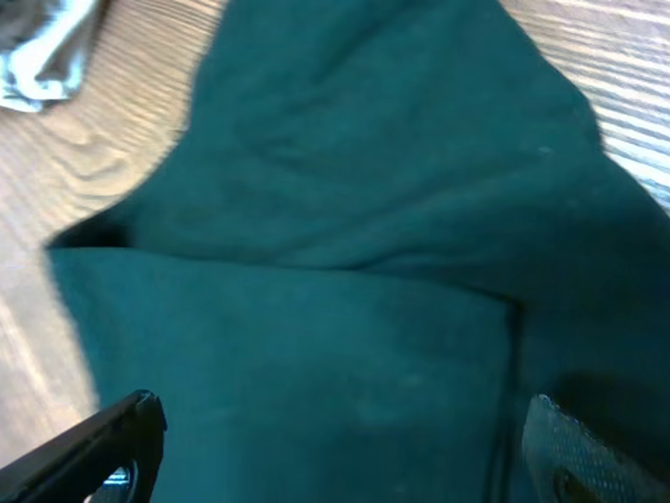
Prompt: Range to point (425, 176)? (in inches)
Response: 6.1 in

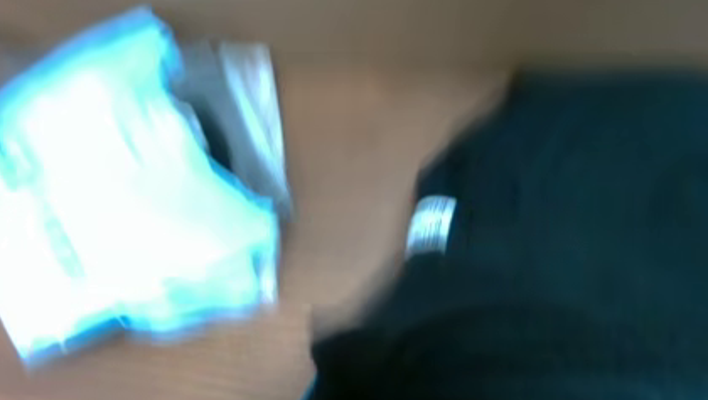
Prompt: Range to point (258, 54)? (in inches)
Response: 22.6 in

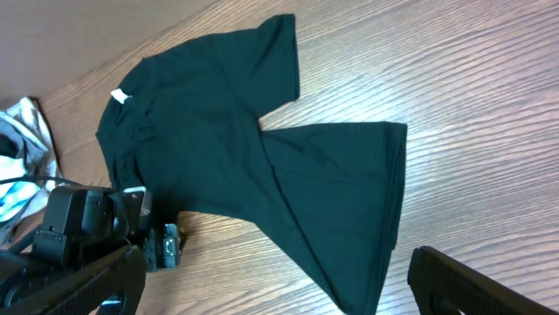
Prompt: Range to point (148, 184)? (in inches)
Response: 22.2 in

